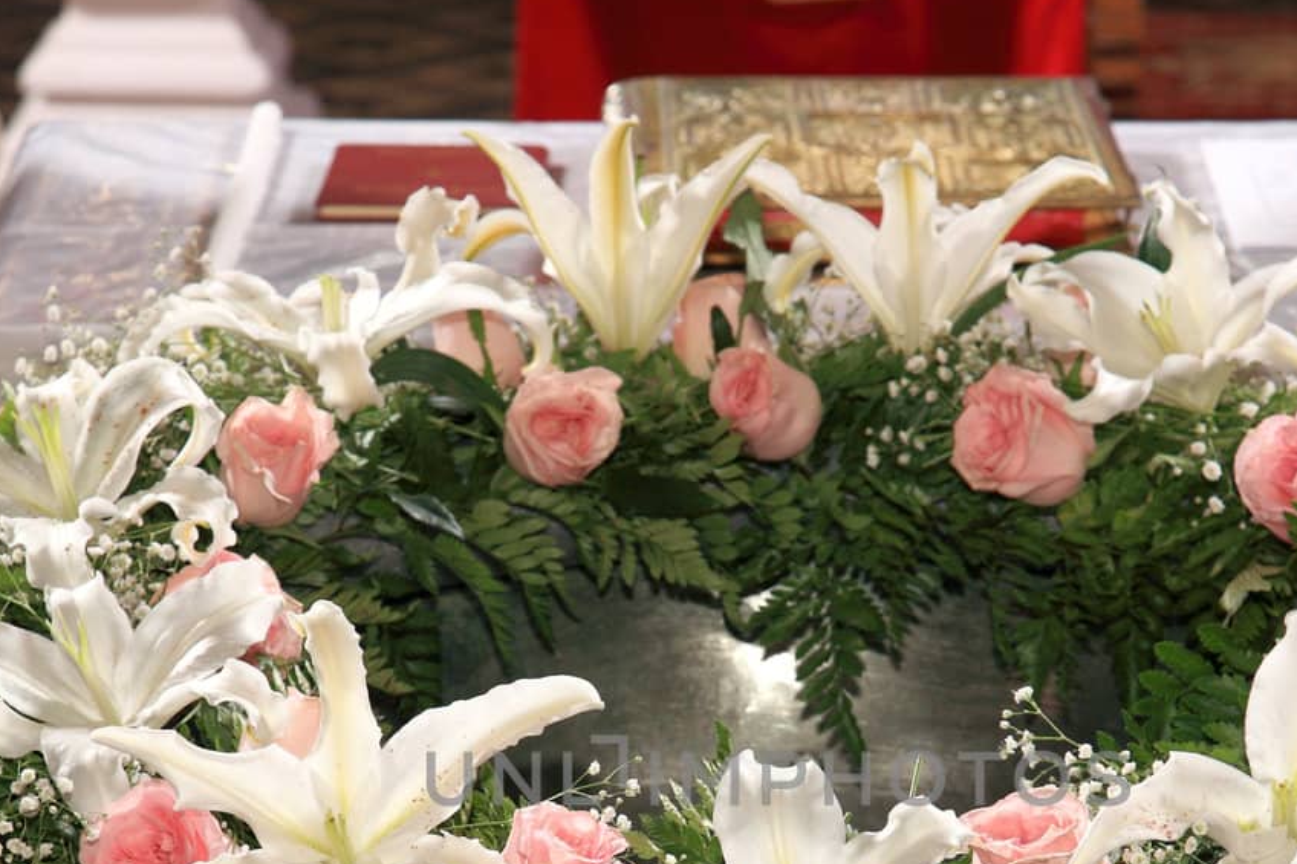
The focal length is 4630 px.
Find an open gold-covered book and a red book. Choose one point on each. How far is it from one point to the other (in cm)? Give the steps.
Open gold-covered book: pixel (883, 130), depth ≈ 239.9 cm
Red book: pixel (404, 175), depth ≈ 245.8 cm
Offset across the image ≈ 25.4 cm
Depth offset = 245.8 − 239.9 = 5.9 cm
Total distance = √(offset across the image² + depth offset²) = √(25.4² + 5.9²) = 26.1 cm
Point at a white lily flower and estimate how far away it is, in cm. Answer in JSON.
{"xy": [344, 800], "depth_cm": 165.8}
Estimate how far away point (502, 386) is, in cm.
200.4
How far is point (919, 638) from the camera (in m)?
2.01
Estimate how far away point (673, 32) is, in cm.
322.0
